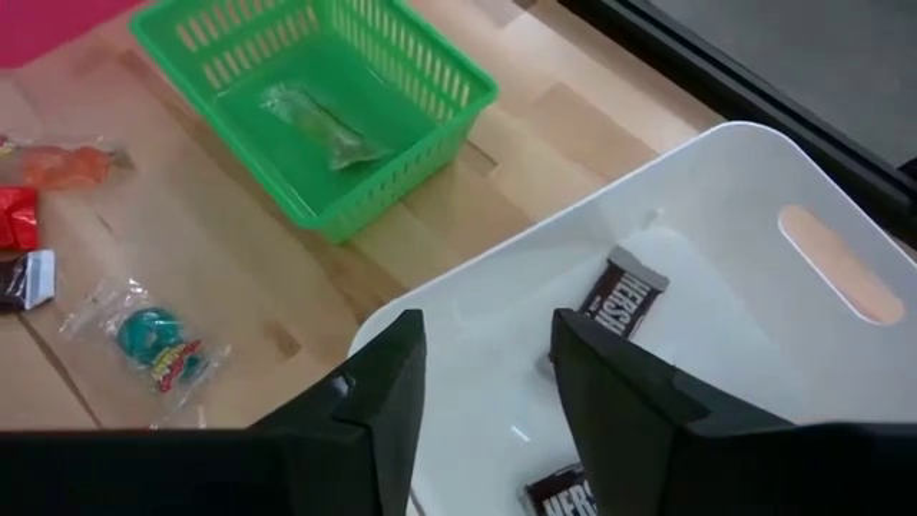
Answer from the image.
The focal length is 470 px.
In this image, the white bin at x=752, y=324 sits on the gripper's right.
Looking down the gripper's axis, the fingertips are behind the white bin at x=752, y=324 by 110 millimetres.
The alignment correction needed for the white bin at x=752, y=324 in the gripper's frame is 137 millimetres right and 58 millimetres down.
